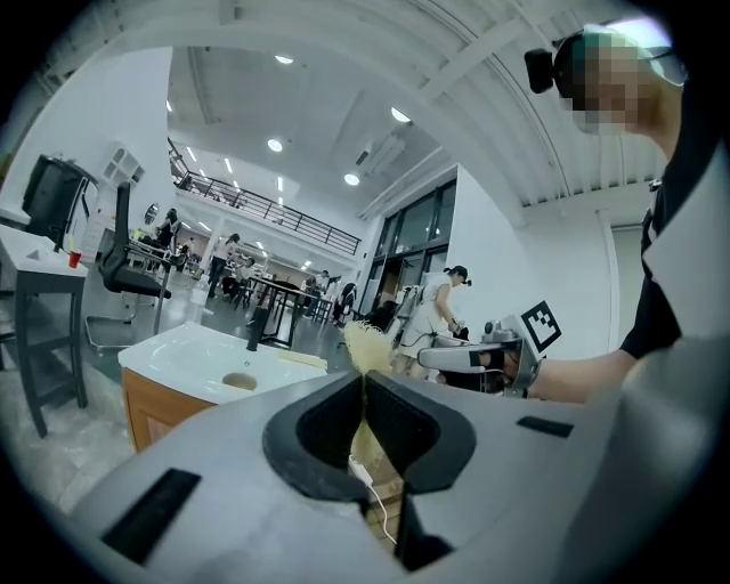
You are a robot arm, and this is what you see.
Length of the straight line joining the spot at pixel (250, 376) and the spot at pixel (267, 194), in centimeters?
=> approximately 808.8 centimeters
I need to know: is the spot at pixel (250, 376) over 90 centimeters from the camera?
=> no
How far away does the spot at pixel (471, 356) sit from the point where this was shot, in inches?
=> approximately 6.8 inches
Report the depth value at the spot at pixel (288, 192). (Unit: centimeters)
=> approximately 647.2 centimeters
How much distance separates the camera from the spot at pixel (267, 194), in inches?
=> approximately 246.2 inches
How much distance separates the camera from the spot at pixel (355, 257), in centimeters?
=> approximately 695.8 centimeters
